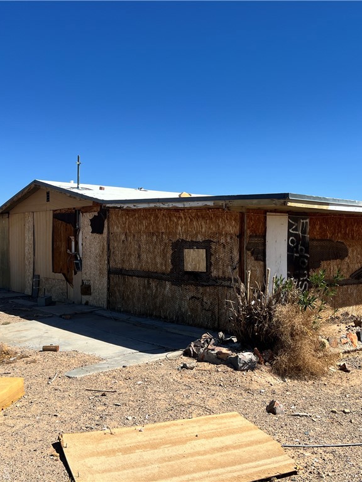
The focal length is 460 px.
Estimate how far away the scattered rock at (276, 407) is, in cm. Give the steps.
Edge pixels: (265, 409), (284, 409)
Physical size ≈ 20.5 cm
Apparent size = 284 - 265 = 19 px
Distance from the camera = focal length * physical size / apparent size = 460 * 20.5 / 19 = 496.3 cm
